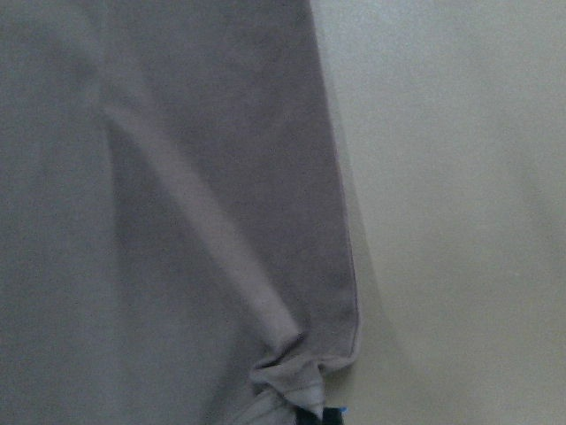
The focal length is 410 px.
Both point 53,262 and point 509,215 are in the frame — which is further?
point 53,262

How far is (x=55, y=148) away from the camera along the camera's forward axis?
0.226m

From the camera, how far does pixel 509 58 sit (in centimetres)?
20.3

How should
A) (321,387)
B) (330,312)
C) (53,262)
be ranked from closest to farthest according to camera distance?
1. (321,387)
2. (330,312)
3. (53,262)

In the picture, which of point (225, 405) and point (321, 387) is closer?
point (321, 387)

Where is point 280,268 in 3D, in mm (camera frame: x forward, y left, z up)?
(204, 2, -29)

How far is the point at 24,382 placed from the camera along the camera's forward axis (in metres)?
0.215

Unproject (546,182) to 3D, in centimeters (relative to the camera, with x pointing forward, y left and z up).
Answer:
(19.4, -12.5, 1.3)

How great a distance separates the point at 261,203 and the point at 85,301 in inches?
4.19

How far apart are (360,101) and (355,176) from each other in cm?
3.9

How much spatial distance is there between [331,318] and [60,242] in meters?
0.149

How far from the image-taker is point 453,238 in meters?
0.197

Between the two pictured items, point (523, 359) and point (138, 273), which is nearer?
point (523, 359)

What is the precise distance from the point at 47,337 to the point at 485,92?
0.846ft

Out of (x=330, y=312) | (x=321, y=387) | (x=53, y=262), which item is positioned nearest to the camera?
(x=321, y=387)

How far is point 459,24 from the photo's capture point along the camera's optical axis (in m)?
0.208

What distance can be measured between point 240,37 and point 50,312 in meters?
0.178

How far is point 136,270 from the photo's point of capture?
213 mm

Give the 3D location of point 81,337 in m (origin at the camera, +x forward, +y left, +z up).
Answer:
(0.213, 0.106, -0.066)

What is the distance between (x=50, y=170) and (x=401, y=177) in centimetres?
18.8

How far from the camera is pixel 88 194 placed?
22.1cm

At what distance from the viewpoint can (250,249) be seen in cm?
20.7

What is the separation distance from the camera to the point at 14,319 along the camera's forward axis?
0.219 metres
